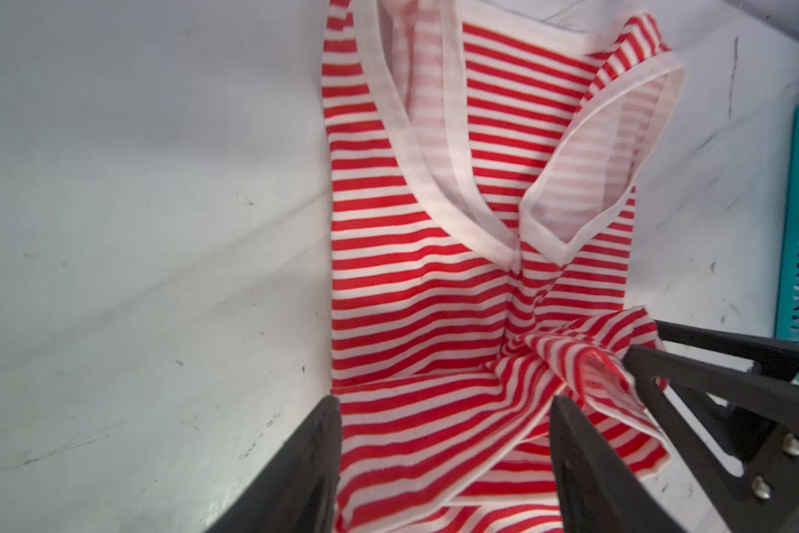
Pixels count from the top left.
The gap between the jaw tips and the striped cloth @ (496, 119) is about 161 millimetres.
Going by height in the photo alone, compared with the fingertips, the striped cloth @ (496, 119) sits higher.
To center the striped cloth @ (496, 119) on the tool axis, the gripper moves 30 millimetres to the right and 42 millimetres up.
